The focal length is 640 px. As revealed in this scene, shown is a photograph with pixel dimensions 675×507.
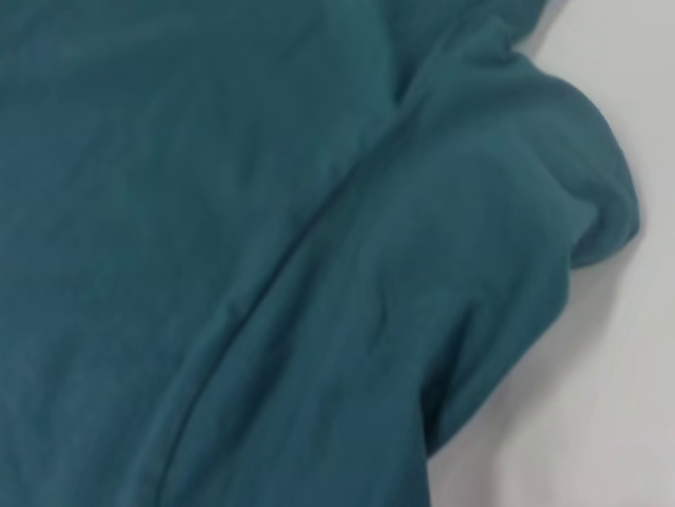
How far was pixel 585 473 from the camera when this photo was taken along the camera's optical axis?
0.705 ft

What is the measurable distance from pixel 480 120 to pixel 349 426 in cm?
11.9

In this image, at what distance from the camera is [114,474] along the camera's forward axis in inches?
7.77

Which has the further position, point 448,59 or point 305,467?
point 448,59

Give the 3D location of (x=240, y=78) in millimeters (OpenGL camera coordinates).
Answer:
(-38, 66, -240)

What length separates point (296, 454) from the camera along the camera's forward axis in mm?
204

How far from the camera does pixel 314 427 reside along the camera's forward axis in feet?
0.676

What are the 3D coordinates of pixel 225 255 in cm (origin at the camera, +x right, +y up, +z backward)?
(-4.1, 0.0, -22.1)

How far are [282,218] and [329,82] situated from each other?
57mm

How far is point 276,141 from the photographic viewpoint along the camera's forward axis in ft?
0.768

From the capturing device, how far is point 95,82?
234mm

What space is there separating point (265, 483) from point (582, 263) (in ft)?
0.433

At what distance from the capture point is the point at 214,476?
0.661ft

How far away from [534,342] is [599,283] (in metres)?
0.044

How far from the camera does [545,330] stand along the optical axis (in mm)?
207

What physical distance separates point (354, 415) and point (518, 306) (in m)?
0.064

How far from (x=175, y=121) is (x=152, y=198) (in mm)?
30

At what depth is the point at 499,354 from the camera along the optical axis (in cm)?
21.0

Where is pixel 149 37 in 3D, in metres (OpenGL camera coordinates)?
(-0.073, 0.081, -0.240)
